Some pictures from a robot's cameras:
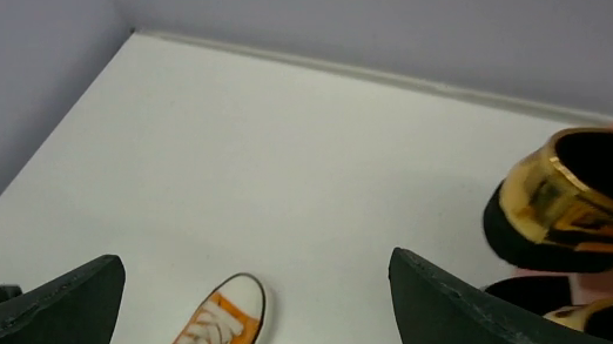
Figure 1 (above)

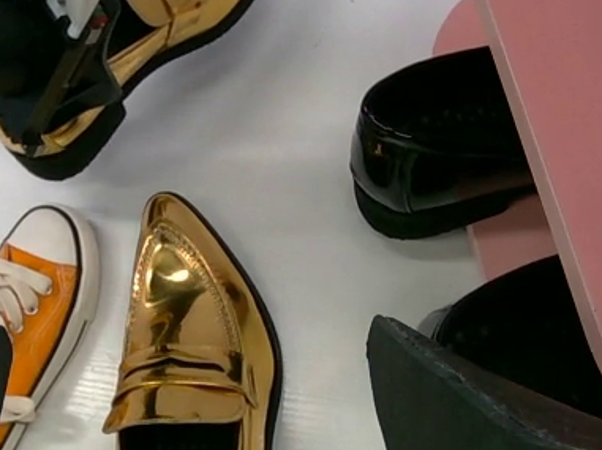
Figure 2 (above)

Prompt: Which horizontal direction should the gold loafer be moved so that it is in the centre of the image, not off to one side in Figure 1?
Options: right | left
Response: left

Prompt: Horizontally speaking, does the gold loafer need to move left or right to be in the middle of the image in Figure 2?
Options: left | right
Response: right

